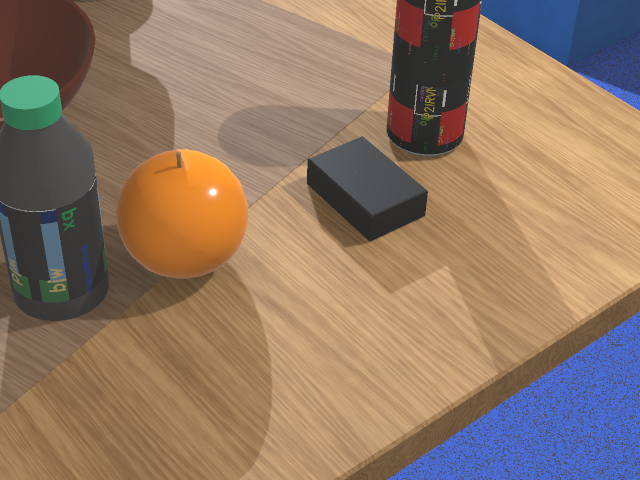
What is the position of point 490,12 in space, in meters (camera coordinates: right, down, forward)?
(0.315, -0.421, 2.212)

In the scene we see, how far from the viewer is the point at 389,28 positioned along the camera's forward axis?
0.925m

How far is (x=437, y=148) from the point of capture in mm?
798

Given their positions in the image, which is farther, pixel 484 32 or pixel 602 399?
pixel 602 399

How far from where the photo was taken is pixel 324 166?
0.761 meters

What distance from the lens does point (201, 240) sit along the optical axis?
67.0 cm

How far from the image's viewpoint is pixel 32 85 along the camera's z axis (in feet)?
2.020

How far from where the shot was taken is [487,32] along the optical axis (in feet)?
3.034

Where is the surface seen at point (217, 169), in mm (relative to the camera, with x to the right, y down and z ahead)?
(-59, -40, 685)

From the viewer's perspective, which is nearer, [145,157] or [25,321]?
[25,321]

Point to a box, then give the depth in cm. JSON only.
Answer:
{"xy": [366, 188], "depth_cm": 74.5}

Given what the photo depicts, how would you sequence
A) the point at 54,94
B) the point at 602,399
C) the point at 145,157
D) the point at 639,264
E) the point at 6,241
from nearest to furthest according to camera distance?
the point at 54,94 < the point at 6,241 < the point at 639,264 < the point at 145,157 < the point at 602,399

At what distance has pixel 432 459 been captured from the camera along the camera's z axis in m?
1.468

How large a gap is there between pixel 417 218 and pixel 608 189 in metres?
0.133

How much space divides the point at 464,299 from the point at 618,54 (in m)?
1.560

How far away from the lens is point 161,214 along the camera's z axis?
0.665 meters

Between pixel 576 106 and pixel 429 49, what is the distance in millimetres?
160

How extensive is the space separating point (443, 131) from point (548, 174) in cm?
7.6
